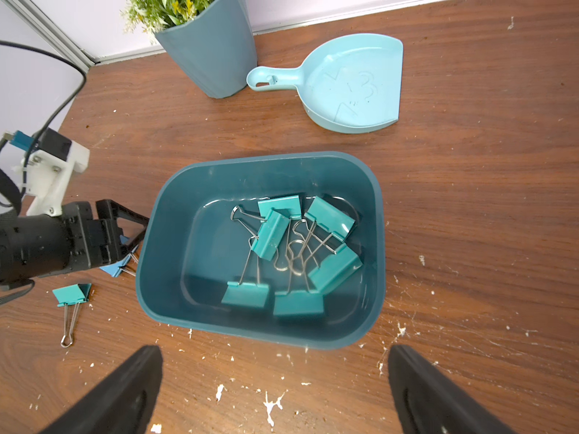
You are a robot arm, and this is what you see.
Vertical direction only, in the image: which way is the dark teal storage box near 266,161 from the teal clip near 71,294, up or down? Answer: up
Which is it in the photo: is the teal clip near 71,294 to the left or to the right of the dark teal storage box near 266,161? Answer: left
